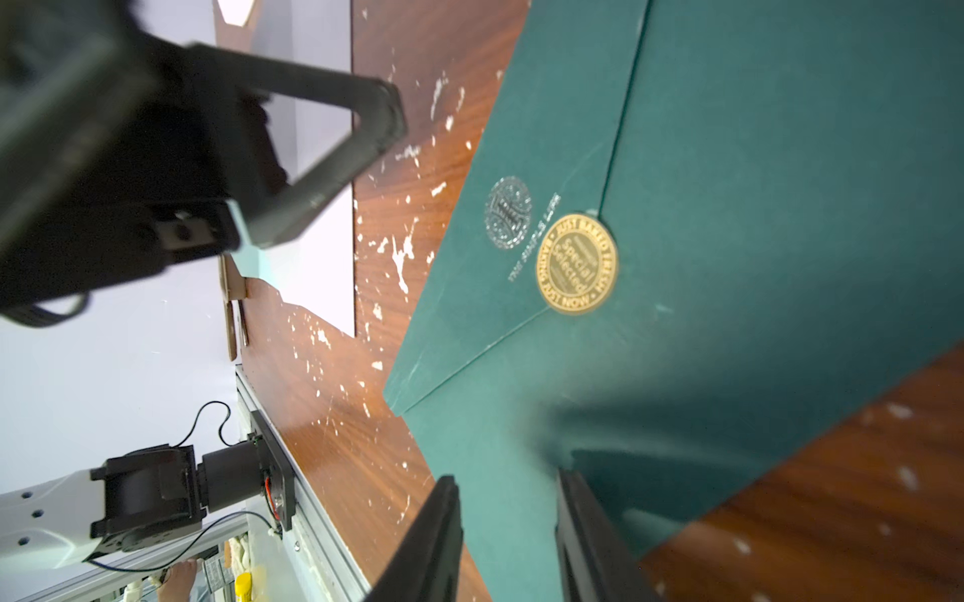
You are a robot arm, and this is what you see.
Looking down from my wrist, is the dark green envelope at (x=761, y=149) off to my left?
no
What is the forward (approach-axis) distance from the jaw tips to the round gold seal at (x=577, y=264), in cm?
3.0
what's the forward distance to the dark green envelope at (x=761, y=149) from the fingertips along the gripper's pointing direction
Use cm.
1.0
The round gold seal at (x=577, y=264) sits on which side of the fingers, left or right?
right
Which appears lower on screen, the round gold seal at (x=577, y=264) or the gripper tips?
the gripper tips
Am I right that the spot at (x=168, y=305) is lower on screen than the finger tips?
no
